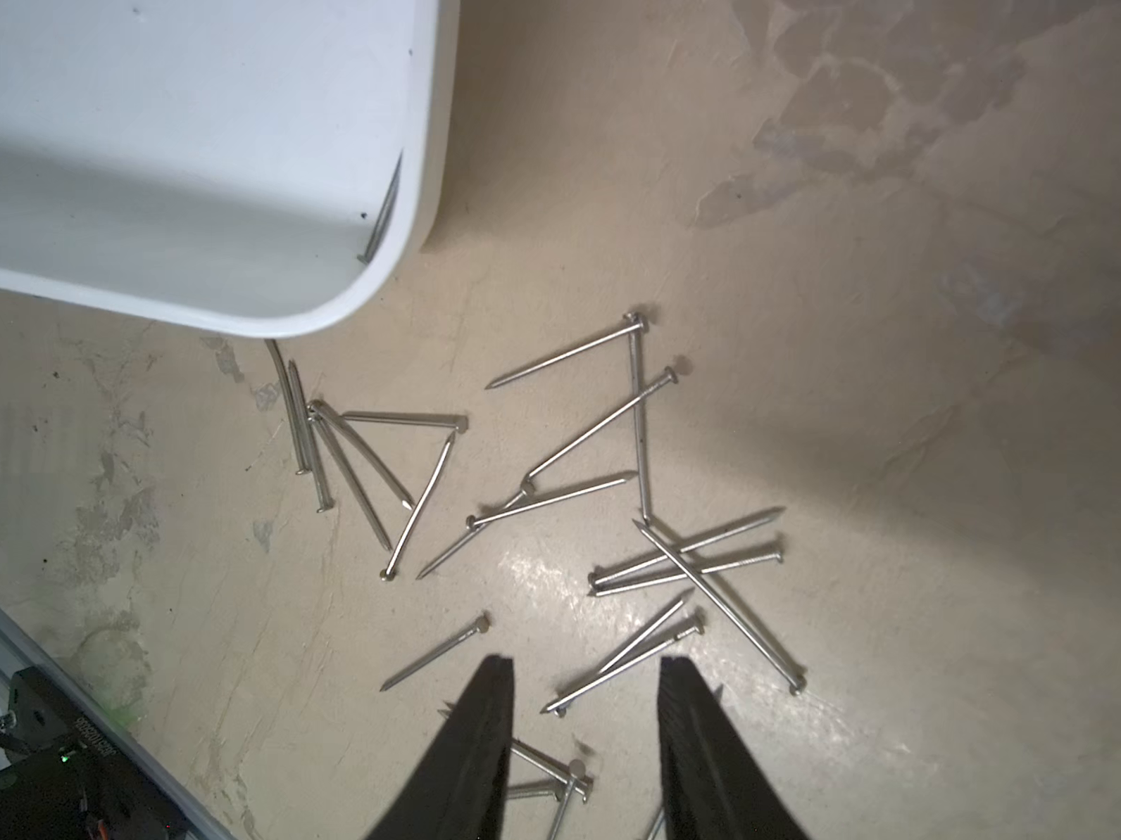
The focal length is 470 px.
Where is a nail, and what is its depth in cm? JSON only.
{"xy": [638, 323], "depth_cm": 17.5}
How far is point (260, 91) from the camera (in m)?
0.183
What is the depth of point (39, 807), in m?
0.296
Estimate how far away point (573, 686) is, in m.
0.193
